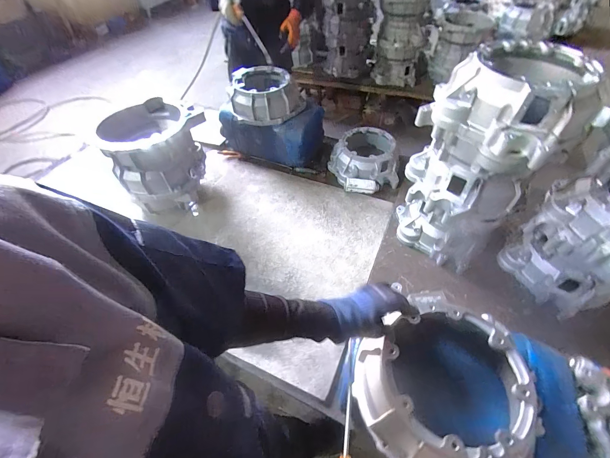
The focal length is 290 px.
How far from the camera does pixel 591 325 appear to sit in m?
0.919

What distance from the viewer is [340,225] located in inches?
45.68

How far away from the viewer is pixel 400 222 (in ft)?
3.616

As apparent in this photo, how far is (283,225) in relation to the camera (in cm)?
117.8

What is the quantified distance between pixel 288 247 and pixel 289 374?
440 mm

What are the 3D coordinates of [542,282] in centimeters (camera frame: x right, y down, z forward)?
(77.4, 17.4, 91.2)

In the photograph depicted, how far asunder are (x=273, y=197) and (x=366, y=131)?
0.586m

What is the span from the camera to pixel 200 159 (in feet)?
4.000

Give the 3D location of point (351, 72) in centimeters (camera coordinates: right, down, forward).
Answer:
(32.9, -110.2, 200.1)

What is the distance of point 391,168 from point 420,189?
1.213 ft

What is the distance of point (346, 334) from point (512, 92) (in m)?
0.587

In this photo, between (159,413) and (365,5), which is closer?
(159,413)

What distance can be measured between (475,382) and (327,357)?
1.238 ft

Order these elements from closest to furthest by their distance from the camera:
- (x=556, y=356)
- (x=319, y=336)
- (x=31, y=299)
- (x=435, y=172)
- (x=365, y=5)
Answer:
(x=31, y=299) < (x=319, y=336) < (x=556, y=356) < (x=435, y=172) < (x=365, y=5)

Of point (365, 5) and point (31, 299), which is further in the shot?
point (365, 5)

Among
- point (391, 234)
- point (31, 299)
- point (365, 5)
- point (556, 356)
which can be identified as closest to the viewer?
point (31, 299)

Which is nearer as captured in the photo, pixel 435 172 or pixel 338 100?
pixel 435 172

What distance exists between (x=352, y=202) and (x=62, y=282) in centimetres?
115.8

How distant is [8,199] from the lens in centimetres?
14.6

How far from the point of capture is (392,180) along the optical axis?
4.103 ft

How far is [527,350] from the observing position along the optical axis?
2.057 feet

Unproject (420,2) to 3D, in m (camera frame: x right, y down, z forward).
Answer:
(0.676, -1.322, 1.643)

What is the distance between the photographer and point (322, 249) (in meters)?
1.084
